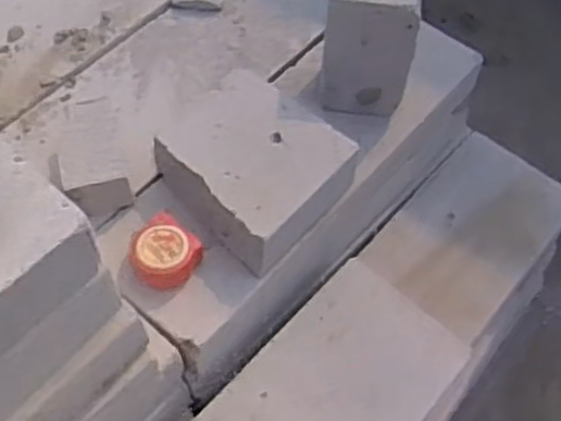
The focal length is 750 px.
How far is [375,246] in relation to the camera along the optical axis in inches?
42.96

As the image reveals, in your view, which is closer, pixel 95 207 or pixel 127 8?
pixel 95 207

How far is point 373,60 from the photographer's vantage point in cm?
93.0

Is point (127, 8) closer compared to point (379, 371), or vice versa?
point (379, 371)

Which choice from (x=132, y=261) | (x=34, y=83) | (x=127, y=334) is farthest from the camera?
(x=34, y=83)

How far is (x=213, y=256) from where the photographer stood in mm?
890

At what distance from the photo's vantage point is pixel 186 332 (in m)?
0.868

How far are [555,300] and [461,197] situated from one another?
451 millimetres

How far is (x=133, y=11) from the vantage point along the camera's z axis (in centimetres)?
111.2

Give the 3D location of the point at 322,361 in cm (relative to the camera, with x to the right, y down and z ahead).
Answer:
(5.2, 18.3, 91.2)

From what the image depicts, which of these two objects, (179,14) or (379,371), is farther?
(179,14)

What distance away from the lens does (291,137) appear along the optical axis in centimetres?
90.8

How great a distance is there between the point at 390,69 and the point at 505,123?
994 millimetres

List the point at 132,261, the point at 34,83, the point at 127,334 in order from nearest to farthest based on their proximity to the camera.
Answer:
the point at 127,334 < the point at 132,261 < the point at 34,83

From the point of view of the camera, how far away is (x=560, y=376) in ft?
4.528

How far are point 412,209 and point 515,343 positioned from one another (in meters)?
0.407

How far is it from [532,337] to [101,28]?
3.090 feet

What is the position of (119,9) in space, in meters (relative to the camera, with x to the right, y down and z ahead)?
(-0.236, -0.296, 1.112)

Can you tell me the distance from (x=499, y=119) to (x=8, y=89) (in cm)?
123.2

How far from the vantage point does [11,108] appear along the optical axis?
3.343 ft

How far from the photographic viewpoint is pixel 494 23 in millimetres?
1855

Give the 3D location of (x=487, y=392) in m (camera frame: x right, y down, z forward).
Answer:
(0.376, 0.329, 1.344)

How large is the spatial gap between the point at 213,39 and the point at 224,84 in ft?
0.518
